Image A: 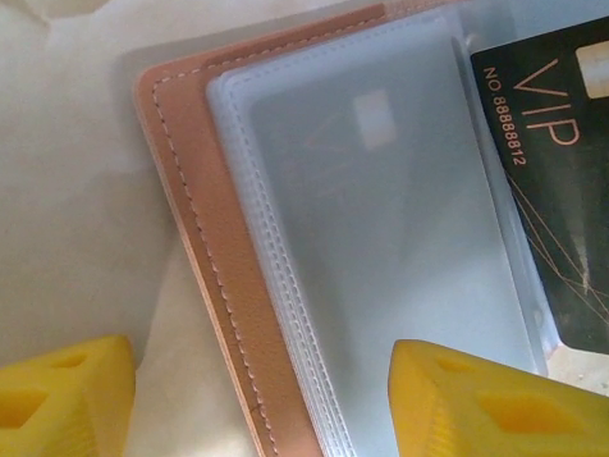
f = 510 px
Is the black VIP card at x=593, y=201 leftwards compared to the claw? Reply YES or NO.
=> NO.
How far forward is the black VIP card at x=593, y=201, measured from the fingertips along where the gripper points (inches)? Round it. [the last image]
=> 1 inch.
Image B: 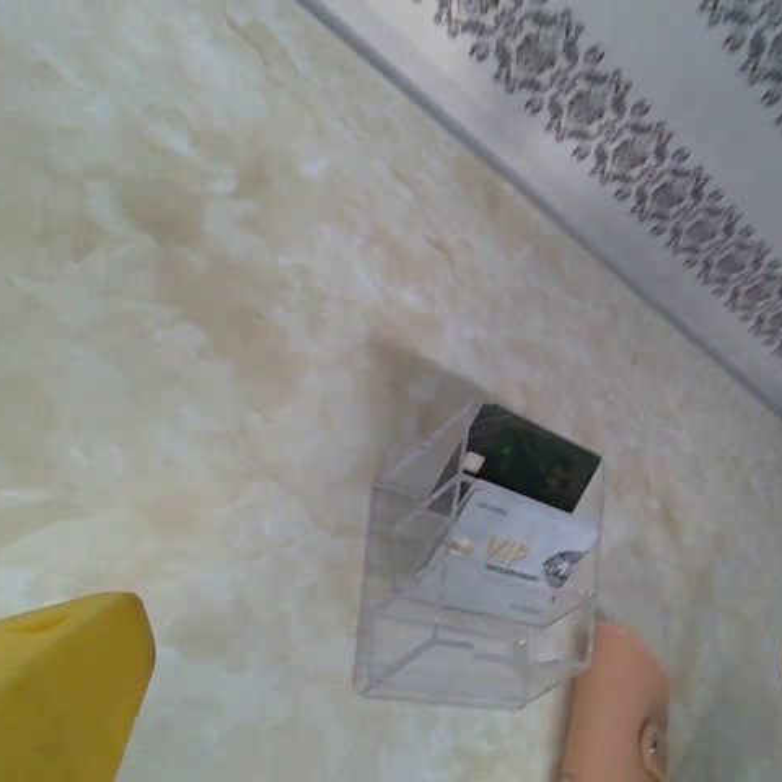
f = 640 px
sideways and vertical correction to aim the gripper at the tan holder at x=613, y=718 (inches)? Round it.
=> 3 inches to the right and 9 inches down.
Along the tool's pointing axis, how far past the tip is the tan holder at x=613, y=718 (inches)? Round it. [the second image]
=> 6 inches.
